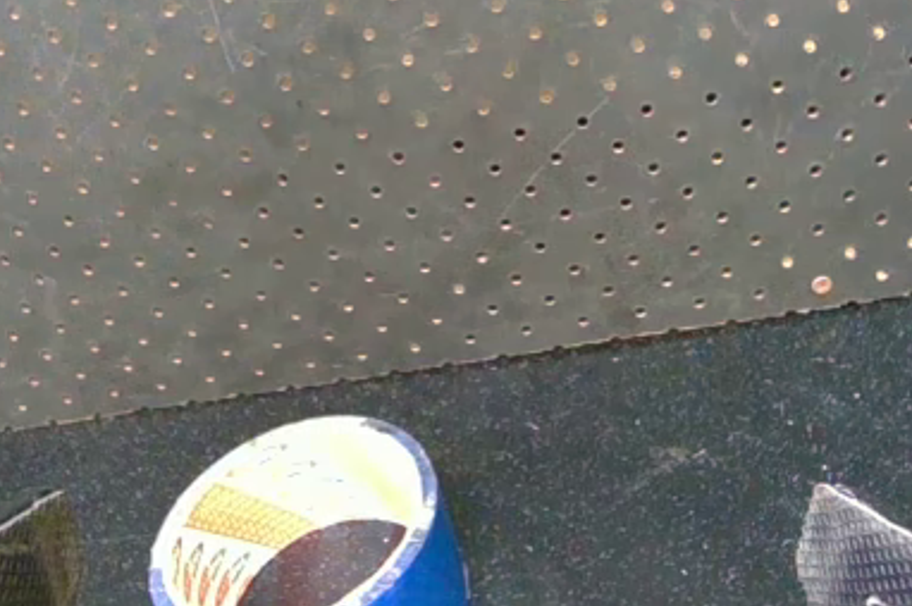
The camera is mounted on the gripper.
In the wrist camera image, which vertical direction is the blue tape roll at (306, 549) from the black pegboard at (588, 137)? Reply with down or up. down
Does the blue tape roll at (306, 549) appear to the left or to the right of the black pegboard at (588, 137) in the frame? left
